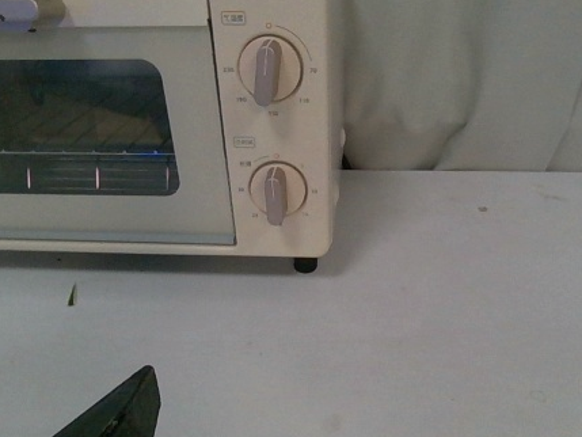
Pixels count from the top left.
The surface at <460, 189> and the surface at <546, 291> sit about 18.3 centimeters from each other.
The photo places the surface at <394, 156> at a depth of 58.5 centimeters.
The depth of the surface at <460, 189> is 55.2 centimeters.
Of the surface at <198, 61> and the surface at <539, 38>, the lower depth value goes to the surface at <198, 61>.
